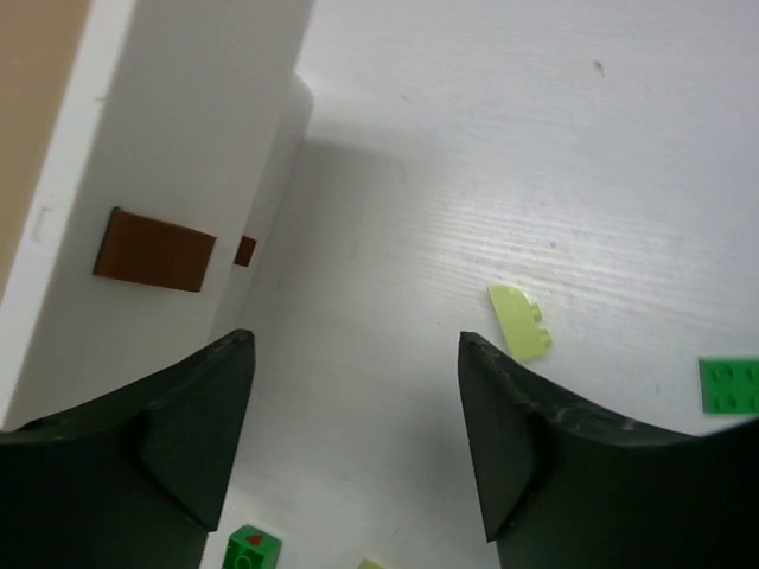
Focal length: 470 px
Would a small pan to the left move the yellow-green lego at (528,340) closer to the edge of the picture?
yes

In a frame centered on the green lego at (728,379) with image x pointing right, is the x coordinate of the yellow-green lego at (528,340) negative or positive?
negative

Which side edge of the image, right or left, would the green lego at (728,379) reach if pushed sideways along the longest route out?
left

